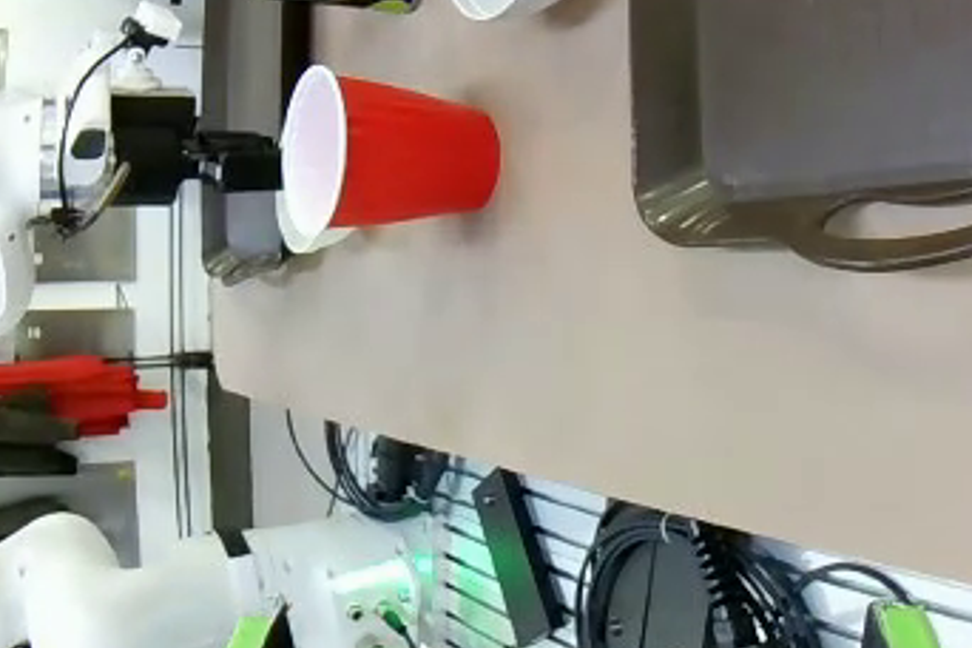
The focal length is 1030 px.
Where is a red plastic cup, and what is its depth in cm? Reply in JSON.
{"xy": [370, 152], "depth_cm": 54.4}
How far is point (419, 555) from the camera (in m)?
1.01
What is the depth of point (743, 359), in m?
0.44
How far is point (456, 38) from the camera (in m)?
0.65
